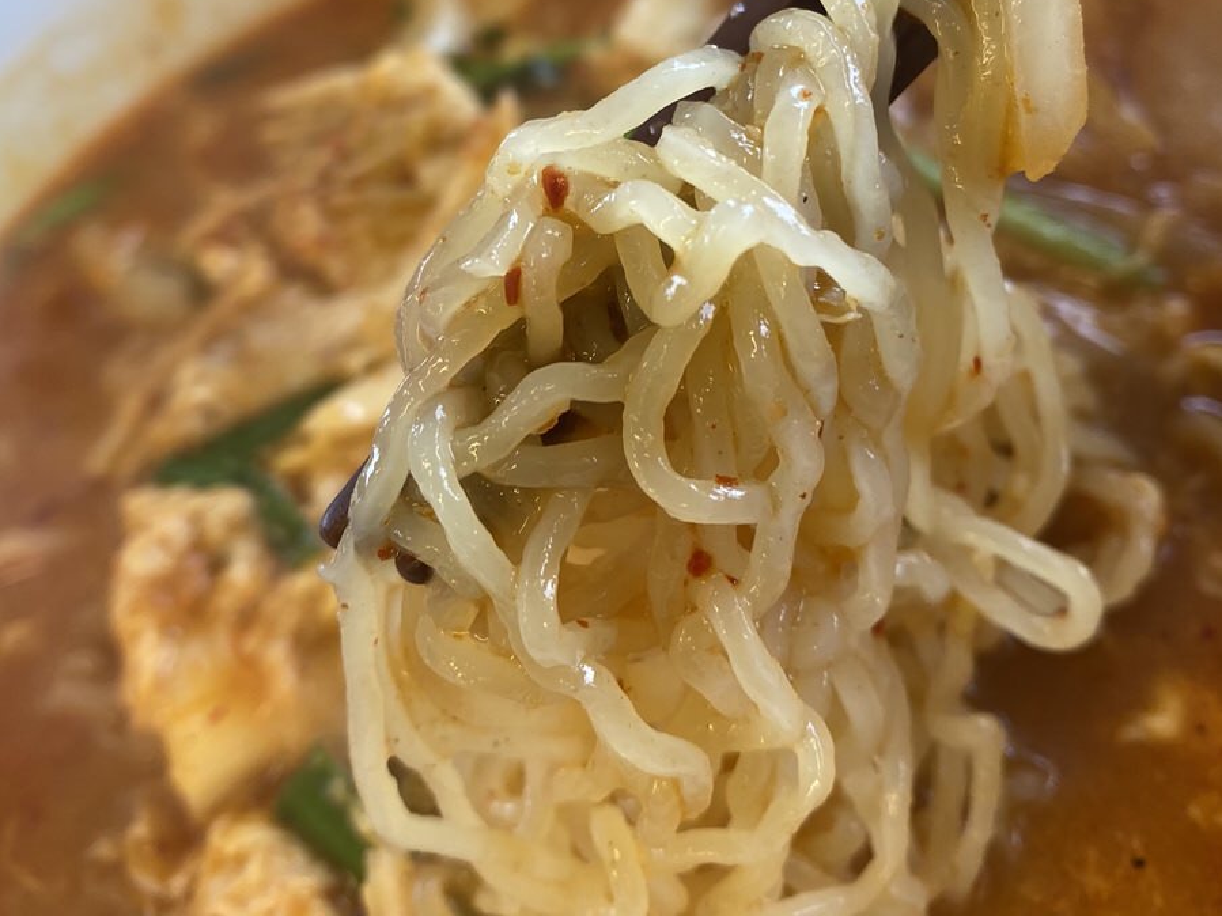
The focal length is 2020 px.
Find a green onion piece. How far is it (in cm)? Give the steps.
Location: (1059, 234)
Edge pixels: (911, 162), (1161, 283)
Apparent span = √((1161 − 911)² + (283 − 162)²) = 278 px
True span ≈ 3.6 cm
Depth = focal length × true span / apparent span = 2020 × 3.6 / 278 = 26.2 cm
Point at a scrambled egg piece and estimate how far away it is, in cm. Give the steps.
Location: (220, 642)
Edge pixels: (174, 492), (258, 773)
Apparent span = √((258 − 174)² + (773 − 492)²) = 293 px
True span ≈ 3.7 cm
Depth = focal length × true span / apparent span = 2020 × 3.7 / 293 = 25.5 cm
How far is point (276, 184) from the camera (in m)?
0.302
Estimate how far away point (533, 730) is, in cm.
20.3
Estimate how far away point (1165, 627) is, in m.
0.233
